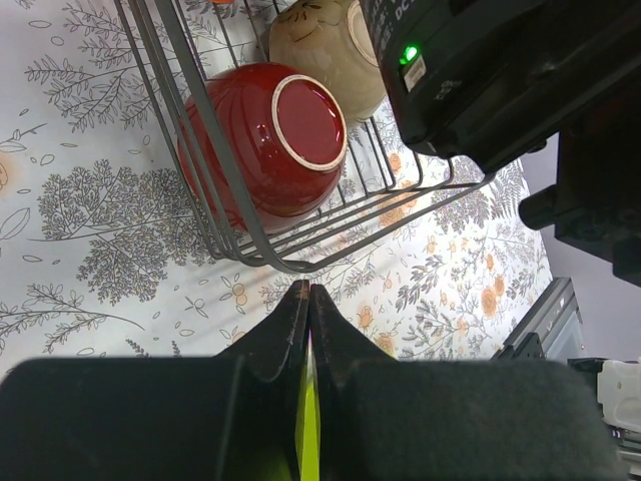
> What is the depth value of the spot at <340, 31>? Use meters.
0.280
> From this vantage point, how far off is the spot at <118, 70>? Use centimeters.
25.3
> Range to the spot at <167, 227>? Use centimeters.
26.1
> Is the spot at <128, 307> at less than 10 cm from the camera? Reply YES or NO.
NO.
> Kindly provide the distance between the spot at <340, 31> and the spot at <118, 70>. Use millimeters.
153
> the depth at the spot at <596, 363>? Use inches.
17.0
